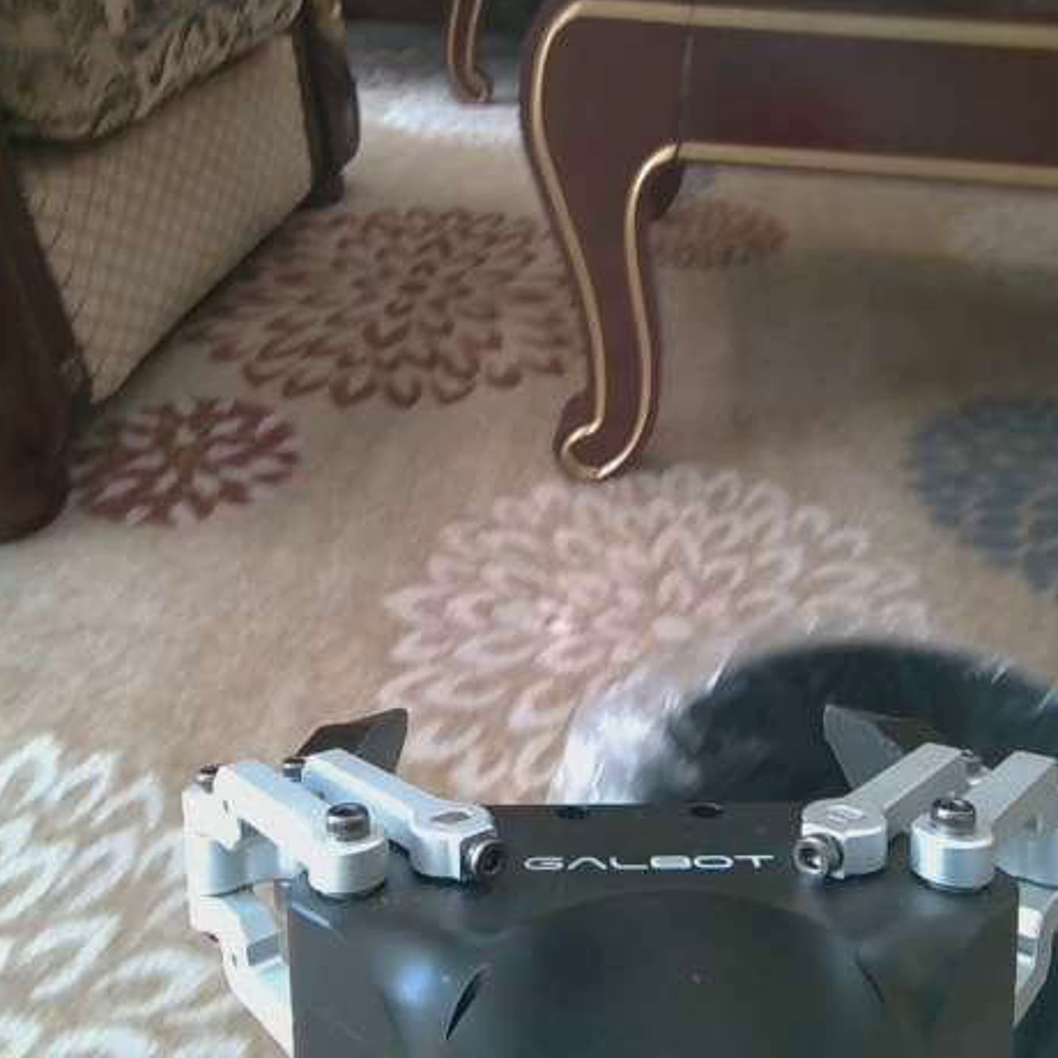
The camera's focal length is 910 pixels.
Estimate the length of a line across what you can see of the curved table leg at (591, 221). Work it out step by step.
Physical size ≈ 38.1 cm
Edge pixels: (573, 474), (607, 20)
Apparent size = √((607 - 573)² + (474 - 20)²) = 455 px
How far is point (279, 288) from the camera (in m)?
1.159
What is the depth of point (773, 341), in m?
1.090
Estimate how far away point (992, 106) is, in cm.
62.0
